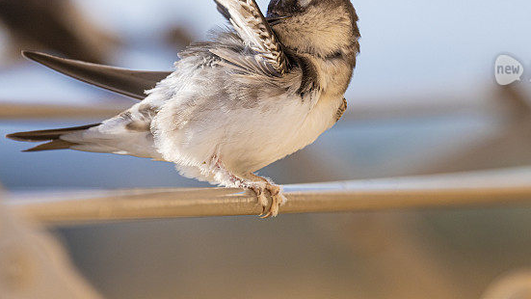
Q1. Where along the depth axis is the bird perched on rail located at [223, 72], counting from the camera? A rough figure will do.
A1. 31 centimetres

